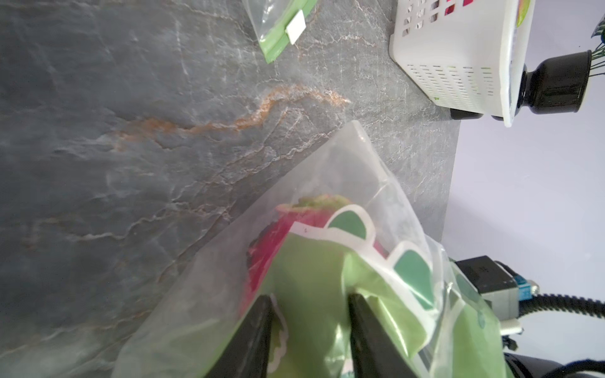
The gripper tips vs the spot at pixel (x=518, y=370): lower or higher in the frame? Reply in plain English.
In the frame, the gripper tips appear higher than the spot at pixel (x=518, y=370).
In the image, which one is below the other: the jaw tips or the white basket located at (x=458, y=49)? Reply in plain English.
The jaw tips appear below the white basket located at (x=458, y=49) in the image.
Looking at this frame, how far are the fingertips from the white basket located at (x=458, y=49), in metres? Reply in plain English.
Measured at the fingertips, my distance to the white basket located at (x=458, y=49) is 0.231m.
